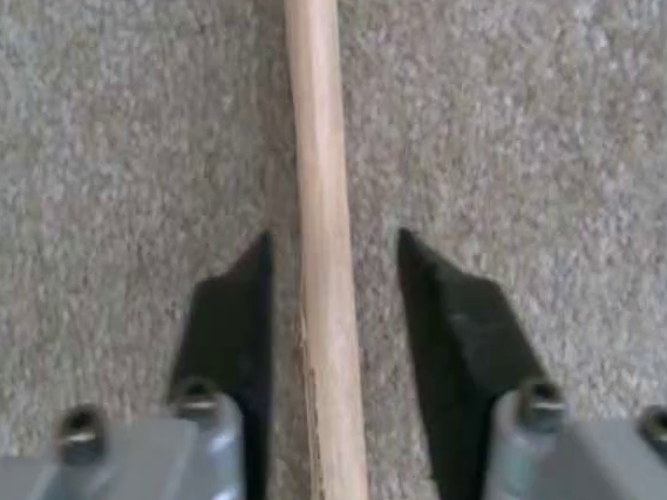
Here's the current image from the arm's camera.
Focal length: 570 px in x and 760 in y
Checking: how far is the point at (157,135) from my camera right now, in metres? 0.150 metres, roughly.
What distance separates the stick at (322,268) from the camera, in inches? 5.8 inches or so.
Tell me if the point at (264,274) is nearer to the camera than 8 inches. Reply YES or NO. YES
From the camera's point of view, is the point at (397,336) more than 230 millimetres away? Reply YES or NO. NO
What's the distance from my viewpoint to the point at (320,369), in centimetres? Estimated at 14.6 centimetres.
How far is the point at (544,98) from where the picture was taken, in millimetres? The depth is 158 millimetres.
